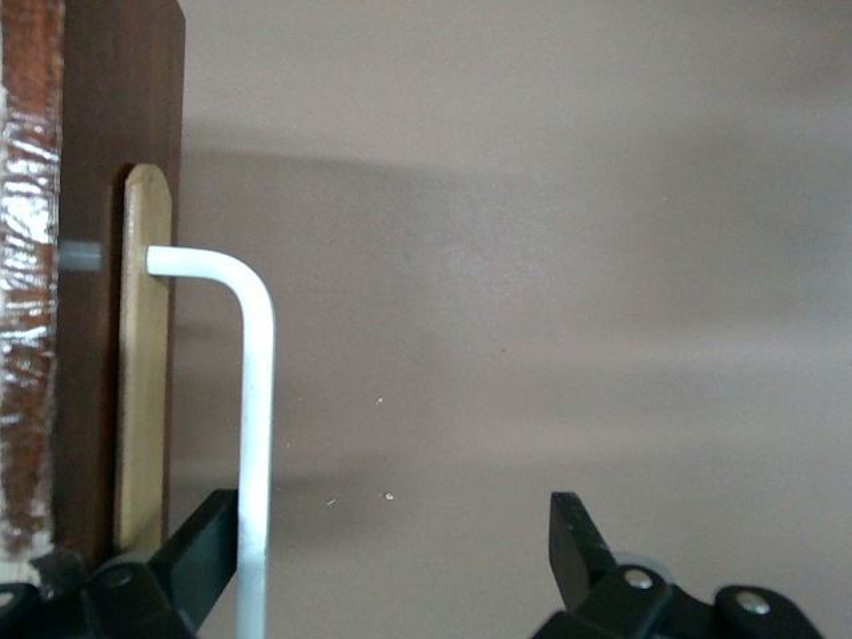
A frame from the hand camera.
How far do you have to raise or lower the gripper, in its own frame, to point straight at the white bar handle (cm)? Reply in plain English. To bring the jaws onto the white bar handle vertically in the wrist view, the gripper should travel 8.1 centimeters up.
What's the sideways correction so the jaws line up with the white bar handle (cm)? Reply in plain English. The horizontal offset in the image from the tool tip to the white bar handle is 5.6 centimeters to the left.
